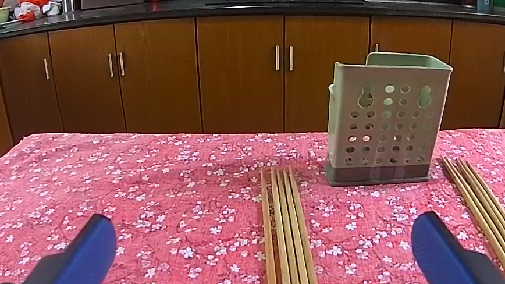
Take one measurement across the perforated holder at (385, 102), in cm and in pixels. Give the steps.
Actual size ~ 15.6 cm
Edge pixels: (386, 183), (391, 53)
Size in the image = sqrt((391 - 386)**2 + (183 - 53)**2) = 130 px
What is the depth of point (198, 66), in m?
1.562
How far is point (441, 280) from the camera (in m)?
0.085
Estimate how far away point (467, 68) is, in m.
1.565
